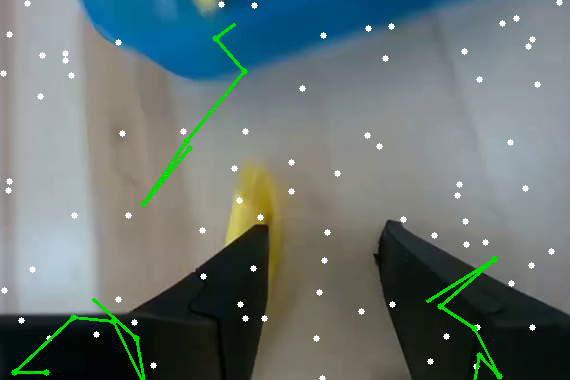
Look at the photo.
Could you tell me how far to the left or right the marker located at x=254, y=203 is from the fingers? left by 0.8 in
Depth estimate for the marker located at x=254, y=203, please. 4.4 in
